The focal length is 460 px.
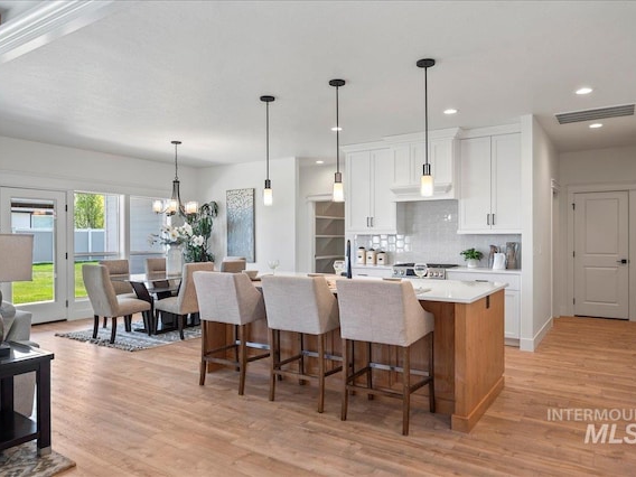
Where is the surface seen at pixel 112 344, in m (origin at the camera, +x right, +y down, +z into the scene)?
(-2.37, 1.22, 5.34)

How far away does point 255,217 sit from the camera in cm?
813

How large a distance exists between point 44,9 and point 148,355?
3.35 meters

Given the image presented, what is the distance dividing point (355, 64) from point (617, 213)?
5459 mm

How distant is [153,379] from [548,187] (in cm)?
533

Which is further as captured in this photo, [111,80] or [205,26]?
[111,80]

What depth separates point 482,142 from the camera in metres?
5.57

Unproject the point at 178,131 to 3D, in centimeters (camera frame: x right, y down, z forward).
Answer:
(-177, -136, 586)

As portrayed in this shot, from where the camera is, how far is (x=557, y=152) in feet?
22.7

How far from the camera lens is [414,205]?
6.46m

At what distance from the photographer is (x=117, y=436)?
2902mm

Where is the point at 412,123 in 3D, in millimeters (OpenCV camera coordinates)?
(1122, -1359, 5413)

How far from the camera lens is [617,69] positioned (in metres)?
3.67

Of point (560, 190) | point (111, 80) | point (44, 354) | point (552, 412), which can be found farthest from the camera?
point (560, 190)

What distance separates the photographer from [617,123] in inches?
210

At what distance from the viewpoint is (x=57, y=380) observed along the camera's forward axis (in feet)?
13.3

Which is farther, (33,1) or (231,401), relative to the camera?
(231,401)

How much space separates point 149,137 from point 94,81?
220cm

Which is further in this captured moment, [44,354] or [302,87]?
[302,87]

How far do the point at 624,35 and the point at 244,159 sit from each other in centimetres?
588

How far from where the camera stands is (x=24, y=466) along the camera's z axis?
2.48 meters

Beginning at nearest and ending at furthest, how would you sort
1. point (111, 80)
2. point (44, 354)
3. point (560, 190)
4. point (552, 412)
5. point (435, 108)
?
point (44, 354) → point (552, 412) → point (111, 80) → point (435, 108) → point (560, 190)

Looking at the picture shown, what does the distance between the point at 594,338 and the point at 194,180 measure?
703 centimetres
